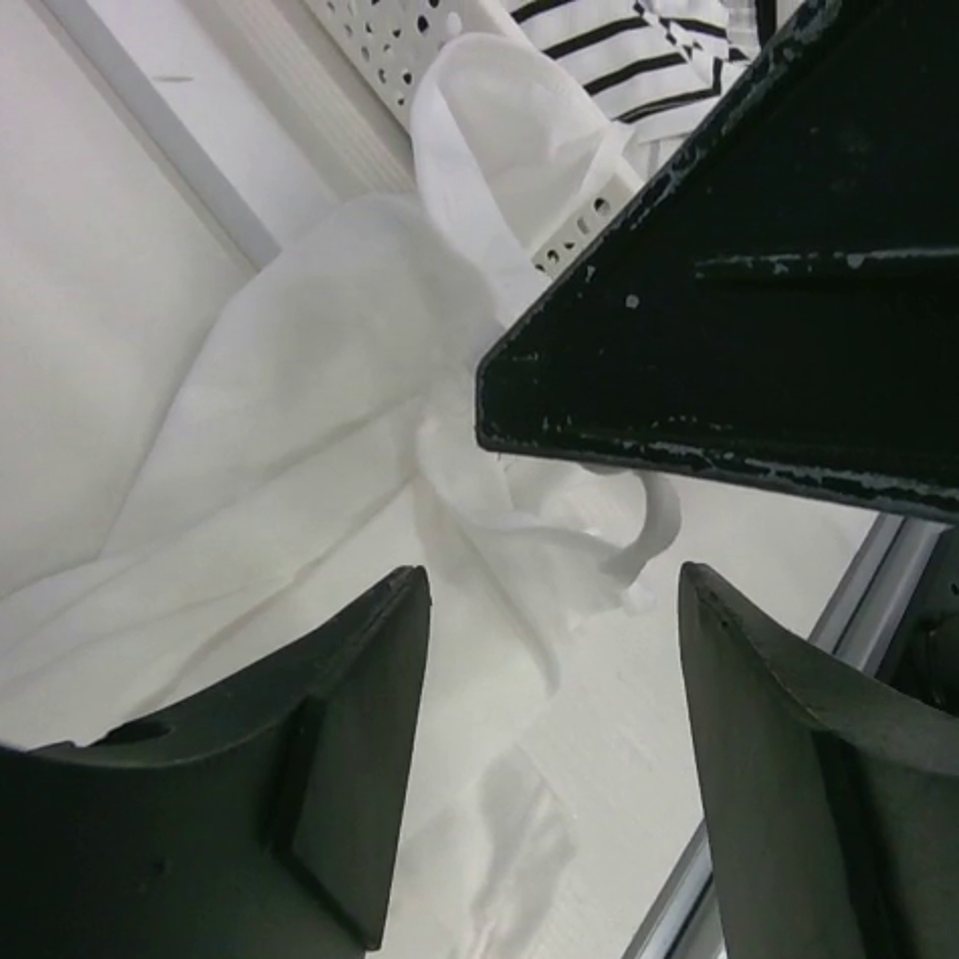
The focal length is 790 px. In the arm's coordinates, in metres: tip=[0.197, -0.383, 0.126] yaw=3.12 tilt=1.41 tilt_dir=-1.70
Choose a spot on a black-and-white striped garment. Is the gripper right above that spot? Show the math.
Black-and-white striped garment: pixel (653, 61)
Where the gripper would land: (351, 706)
Offset right in the image: about 0.068 m
Offset up in the image: about 0.262 m
Image right, in the arm's axes = (cos(yaw), sin(yaw)) = (cos(3.12), sin(3.12)) = (-1.000, 0.022)
Image up, in the arm's axes = (-sin(yaw), cos(yaw)) = (-0.022, -1.000)
Move = offset right * image right + offset up * image up = 0.068 * (-1.000, 0.022) + 0.262 * (-0.022, -1.000) = (-0.074, -0.261) m
Target = tip + move = (0.197, -0.383) + (-0.074, -0.261) = (0.123, -0.644) m
Distance to move = sqrt((-0.074)^2 + (-0.261)^2) = 0.271 m
Lined up (within 0.02 m)? 0.271 >= 0.02, so no
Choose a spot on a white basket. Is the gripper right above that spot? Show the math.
White basket: pixel (388, 39)
Where the gripper would land: (351, 706)
Offset right in the image: about -0.032 m (measured parallel to the ground, though from here the point appears right of the landing spot)
Offset up in the image: about 0.245 m
Image right, in the arm's axes = (cos(yaw), sin(yaw)) = (cos(3.12), sin(3.12)) = (-1.000, 0.022)
Image up, in the arm's axes = (-sin(yaw), cos(yaw)) = (-0.022, -1.000)
Move = offset right * image right + offset up * image up = -0.032 * (-1.000, 0.022) + 0.245 * (-0.022, -1.000) = (0.027, -0.246) m
Target = tip + move = (0.197, -0.383) + (0.027, -0.246) = (0.224, -0.629) m
Distance to move = sqrt(0.027^2 + (-0.246)^2) = 0.247 m
Lined up (within 0.02 m)? 0.247 >= 0.02, so no
